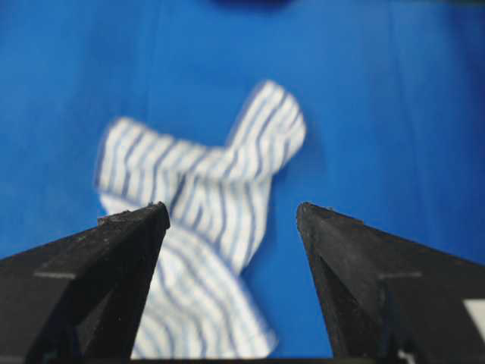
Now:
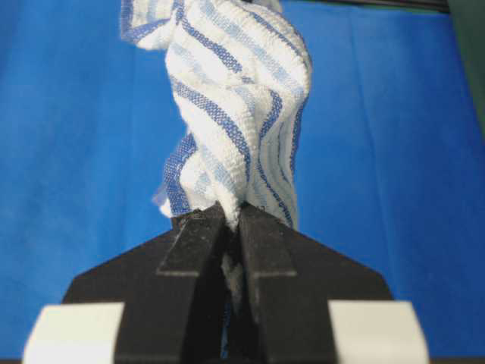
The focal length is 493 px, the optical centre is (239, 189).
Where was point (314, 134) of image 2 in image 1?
[348, 125]
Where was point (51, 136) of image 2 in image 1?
[55, 117]
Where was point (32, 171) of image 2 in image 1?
[31, 154]
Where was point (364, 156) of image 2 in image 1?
[405, 151]
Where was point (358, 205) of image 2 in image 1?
[398, 205]
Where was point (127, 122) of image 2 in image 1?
[139, 106]
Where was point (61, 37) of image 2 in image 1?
[73, 15]
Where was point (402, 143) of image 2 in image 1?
[449, 138]
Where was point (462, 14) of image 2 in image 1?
out of view
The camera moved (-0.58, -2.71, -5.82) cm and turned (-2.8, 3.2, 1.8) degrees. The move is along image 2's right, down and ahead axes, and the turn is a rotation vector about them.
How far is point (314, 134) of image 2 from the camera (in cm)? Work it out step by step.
Match in image 1: (348, 125)
Lens distortion: small
With the camera's turn undone = (348, 125) rotated by (2.8, -3.2, -1.8) degrees = (318, 98)
Parallax in y = 98 - 134 = -36 px
Pixels from centre = 98 - 189 = -91 px
Depth = (focal length * move down - pixels from centre * move ahead) / parallax = (493 * (-2.71) - (-91) * (-5.82)) / (-36) = (-1336.03 - 529.62) / (-36) = -1865.65 / (-36) = 51.8 cm
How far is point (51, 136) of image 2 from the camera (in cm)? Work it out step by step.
Match in image 1: (55, 117)
Lens distortion: small
With the camera's turn undone = (55, 117) rotated by (2.8, -3.2, -1.8) degrees = (19, 97)
Parallax in y = 97 - 136 = -39 px
Pixels from centre = 97 - 189 = -92 px
Depth = (focal length * move down - pixels from centre * move ahead) / parallax = (493 * (-2.71) - (-92) * (-5.82)) / (-39) = (-1336.03 - 535.44) / (-39) = -1871.47 / (-39) = 48.0 cm
